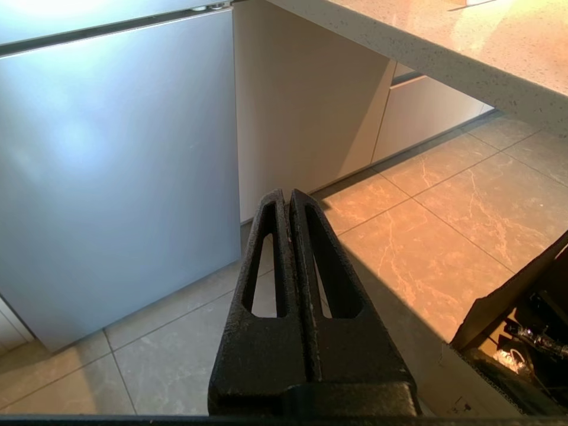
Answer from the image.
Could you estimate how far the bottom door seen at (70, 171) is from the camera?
72.4 centimeters
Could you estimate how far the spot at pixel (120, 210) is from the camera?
85.1 centimeters
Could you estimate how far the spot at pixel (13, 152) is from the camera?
64.3 centimeters
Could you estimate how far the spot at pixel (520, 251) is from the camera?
135.7 centimeters
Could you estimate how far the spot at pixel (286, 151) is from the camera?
117.9 centimeters
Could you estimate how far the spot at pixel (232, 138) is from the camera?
92.6 centimeters
